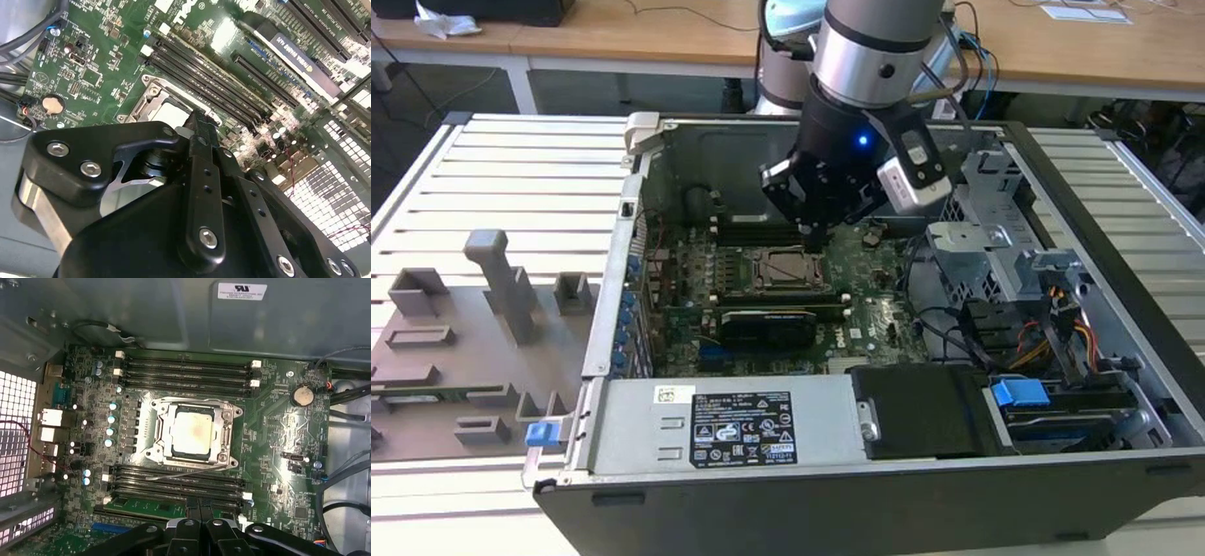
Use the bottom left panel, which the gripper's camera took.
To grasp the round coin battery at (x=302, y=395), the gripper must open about 23 mm.
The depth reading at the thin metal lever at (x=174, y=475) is 251 mm.
